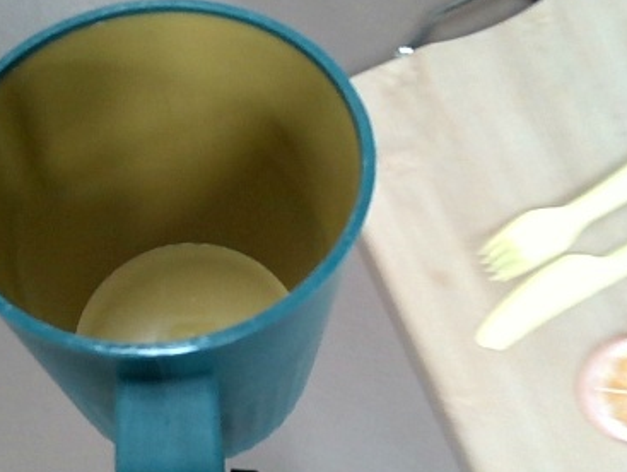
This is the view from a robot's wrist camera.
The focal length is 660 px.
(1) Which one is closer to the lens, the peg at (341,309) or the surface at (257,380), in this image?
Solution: Peg not visible.
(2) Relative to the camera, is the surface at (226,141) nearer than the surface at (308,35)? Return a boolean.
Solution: True
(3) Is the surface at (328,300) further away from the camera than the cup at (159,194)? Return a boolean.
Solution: False
